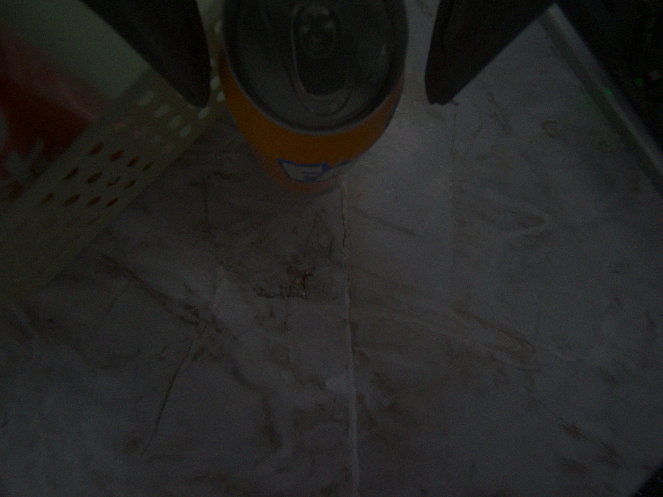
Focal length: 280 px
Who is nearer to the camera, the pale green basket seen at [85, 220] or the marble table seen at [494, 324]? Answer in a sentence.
Of the pale green basket seen at [85, 220] and the marble table seen at [494, 324], the lower depth value goes to the pale green basket.
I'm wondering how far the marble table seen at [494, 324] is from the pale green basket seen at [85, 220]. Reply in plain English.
Straight-line distance, the pale green basket seen at [85, 220] to the marble table seen at [494, 324]: 28.3 centimeters.
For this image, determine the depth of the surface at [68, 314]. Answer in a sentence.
The camera is separated from the surface at [68, 314] by 18.2 centimeters.
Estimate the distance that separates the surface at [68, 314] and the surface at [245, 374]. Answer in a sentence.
The distance of the surface at [68, 314] from the surface at [245, 374] is about 12.6 centimeters.
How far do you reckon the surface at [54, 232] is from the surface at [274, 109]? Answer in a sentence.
The distance from the surface at [54, 232] to the surface at [274, 109] is 13.8 centimeters.
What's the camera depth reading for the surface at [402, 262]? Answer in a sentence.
In camera coordinates, the surface at [402, 262] has a depth of 21.0 centimeters.
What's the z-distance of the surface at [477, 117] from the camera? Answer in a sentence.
Seen from the camera, the surface at [477, 117] lies at a depth of 20.9 centimeters.
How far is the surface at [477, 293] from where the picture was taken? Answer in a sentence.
Looking through the camera, the surface at [477, 293] is about 22.0 centimeters away.
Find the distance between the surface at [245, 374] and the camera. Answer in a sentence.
Relative to the camera, the surface at [245, 374] sits at a depth of 20.1 centimeters.
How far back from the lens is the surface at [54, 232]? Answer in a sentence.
The distance from the camera to the surface at [54, 232] is 13.4 centimeters.
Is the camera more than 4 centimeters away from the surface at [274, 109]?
yes
